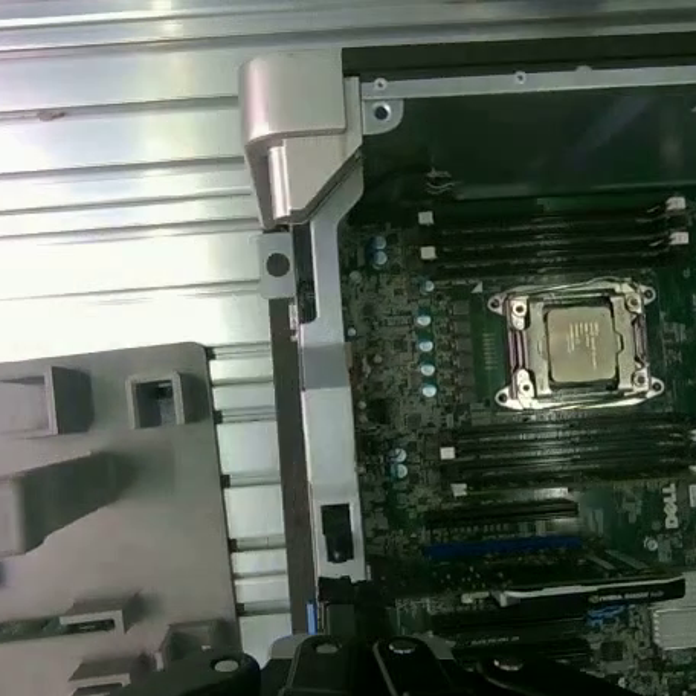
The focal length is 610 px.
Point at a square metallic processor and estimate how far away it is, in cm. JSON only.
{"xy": [583, 347], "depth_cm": 35.4}
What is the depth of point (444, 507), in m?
0.355
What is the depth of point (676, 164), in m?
0.327
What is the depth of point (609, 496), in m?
0.359
